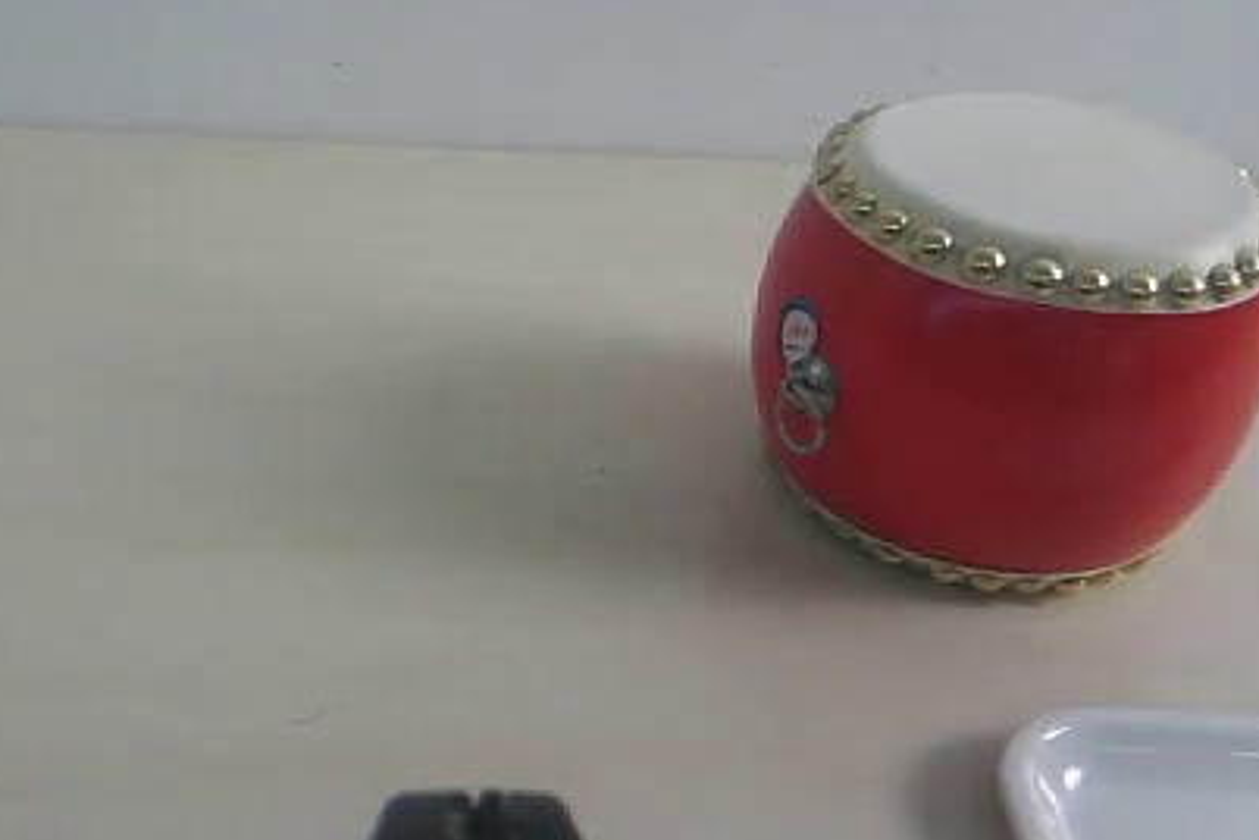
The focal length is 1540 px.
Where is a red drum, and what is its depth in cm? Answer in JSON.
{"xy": [1022, 349], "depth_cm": 38.5}
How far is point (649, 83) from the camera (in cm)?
67.5
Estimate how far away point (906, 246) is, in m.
0.40
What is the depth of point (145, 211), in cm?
61.6
